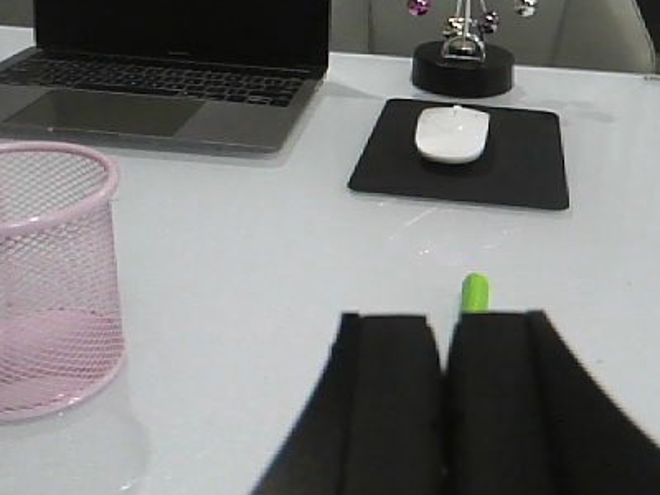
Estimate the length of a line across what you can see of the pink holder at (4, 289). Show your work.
Real span ≈ 12.7 cm
Opposite edges: (11, 144), (19, 418)
Span in pixels = √((19 − 11)² + (418 − 144)²) = 274 px
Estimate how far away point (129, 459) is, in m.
0.346
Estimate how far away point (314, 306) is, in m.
0.456
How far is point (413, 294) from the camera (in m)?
0.473
